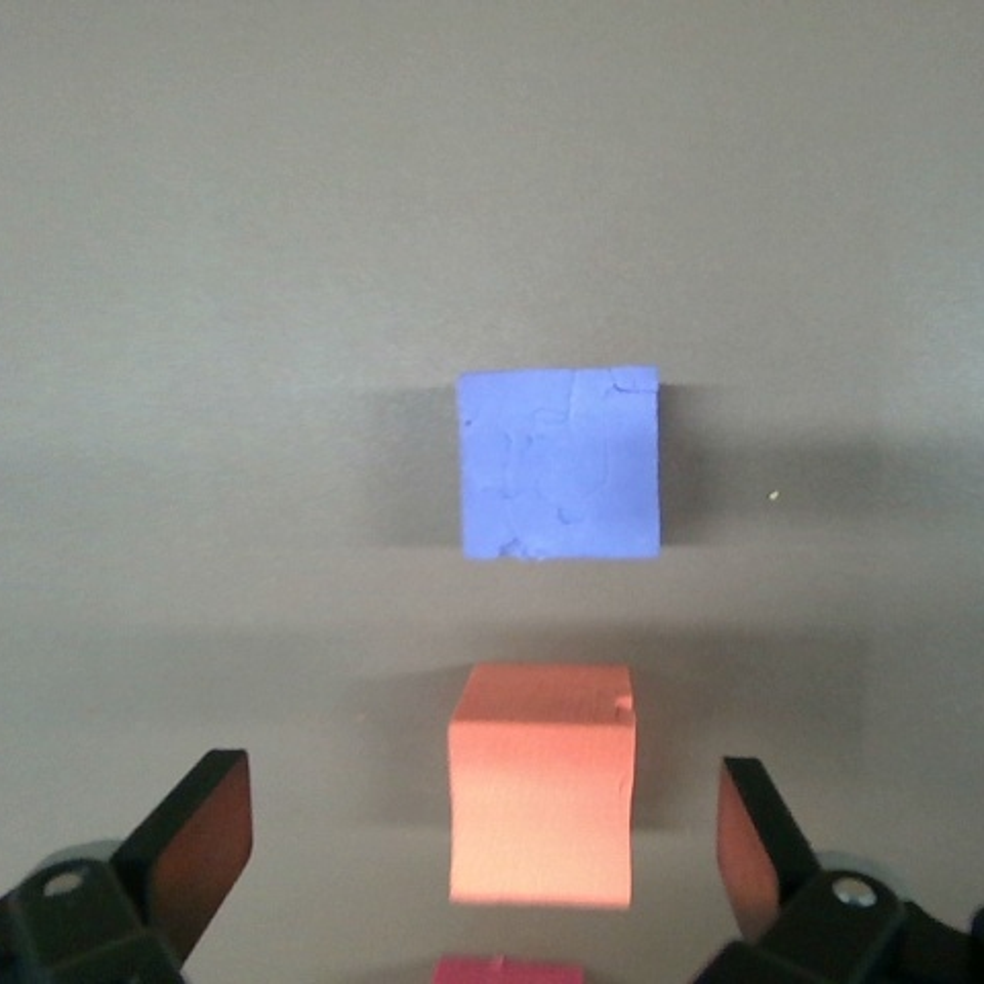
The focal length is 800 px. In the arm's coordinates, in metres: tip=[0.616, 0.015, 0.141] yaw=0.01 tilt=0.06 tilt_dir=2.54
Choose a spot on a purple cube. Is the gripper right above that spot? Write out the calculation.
Purple cube: at (558, 441)
Where the gripper would land: (530, 640)
Gap right in the image ≈ 0.015 m
Gap up in the image ≈ 0.076 m
Image right, in the arm's axes = (cos(yaw), sin(yaw)) = (cos(0.01), sin(0.01)) = (1.000, 0.010)
Image up, in the arm's axes = (-sin(yaw), cos(yaw)) = (-0.010, 1.000)
Move = gap right × image right + gap up × image up = 0.015 × (1.000, 0.010) + 0.076 × (-0.010, 1.000) = (0.014, 0.076) m
Goal = tip + move = (0.616, 0.015) + (0.014, 0.076) = (0.630, 0.091) m
Length of the move = √(0.014² + 0.076²) = 0.077 m
Lined up (within 0.02 m)? 0.077 ≥ 0.02, so no
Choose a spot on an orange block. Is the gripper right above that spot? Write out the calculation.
Orange block: at (540, 732)
Where the gripper would land: (530, 640)
Gap right in the image ≈ 0.007 m
Gap up in the image ≈ -0.017 m
Image right, in the arm's axes = (cos(yaw), sin(yaw)) = (cos(0.01), sin(0.01)) = (1.000, 0.010)
Image up, in the arm's axes = (-sin(yaw), cos(yaw)) = (-0.010, 1.000)
Move = gap right × image right + gap up × image up = 0.007 × (1.000, 0.010) + (-0.017) × (-0.010, 1.000) = (0.007, -0.017) m
Goal = tip + move = (0.616, 0.015) + (0.007, -0.017) = (0.623, -0.002) m
Length of the move = √(0.007² + (-0.017)²) = 0.018 m
Lined up (within 0.02 m)? 0.018 < 0.02, so yes
